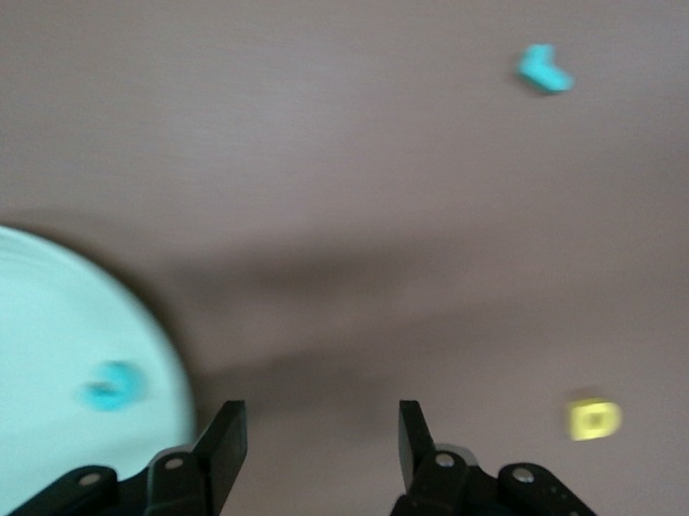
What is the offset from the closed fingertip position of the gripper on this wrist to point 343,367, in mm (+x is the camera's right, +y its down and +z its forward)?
(8, -4, 68)

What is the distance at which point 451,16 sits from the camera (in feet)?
0.69

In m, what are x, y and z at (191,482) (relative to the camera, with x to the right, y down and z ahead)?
(-0.039, 0.055, 0.103)

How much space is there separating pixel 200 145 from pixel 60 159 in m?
0.06

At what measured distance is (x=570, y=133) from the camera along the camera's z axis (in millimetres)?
230

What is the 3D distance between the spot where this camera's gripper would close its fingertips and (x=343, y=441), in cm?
8.6

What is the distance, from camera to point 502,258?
236mm

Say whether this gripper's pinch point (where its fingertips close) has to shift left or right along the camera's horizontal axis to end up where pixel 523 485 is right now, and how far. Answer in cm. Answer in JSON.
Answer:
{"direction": "right", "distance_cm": 5.3}

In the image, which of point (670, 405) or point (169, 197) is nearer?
point (169, 197)

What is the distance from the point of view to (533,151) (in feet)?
0.75

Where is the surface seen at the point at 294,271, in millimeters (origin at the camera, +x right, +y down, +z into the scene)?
(-28, 5, 220)

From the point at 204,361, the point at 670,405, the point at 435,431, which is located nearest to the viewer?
the point at 204,361

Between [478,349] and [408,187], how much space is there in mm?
103

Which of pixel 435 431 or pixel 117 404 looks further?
pixel 435 431

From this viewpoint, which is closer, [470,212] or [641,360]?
[470,212]

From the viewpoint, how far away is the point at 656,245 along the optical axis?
0.25 meters

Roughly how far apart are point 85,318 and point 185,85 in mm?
122

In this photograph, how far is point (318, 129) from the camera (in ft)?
0.69

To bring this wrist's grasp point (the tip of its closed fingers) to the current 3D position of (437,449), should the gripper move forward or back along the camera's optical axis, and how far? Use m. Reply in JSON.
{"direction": "back", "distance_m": 0.046}

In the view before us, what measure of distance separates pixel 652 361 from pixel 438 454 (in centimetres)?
22.4

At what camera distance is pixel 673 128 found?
0.24 metres

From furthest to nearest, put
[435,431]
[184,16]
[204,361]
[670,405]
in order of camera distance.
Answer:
[670,405] → [435,431] → [204,361] → [184,16]

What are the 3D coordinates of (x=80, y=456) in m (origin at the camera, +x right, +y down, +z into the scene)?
(-0.136, 0.099, 0.210)

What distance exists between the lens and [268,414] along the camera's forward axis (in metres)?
0.23

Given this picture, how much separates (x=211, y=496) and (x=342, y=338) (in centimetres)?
11.8

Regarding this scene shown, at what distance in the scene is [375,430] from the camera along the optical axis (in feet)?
0.79

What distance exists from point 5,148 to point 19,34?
0.05 m
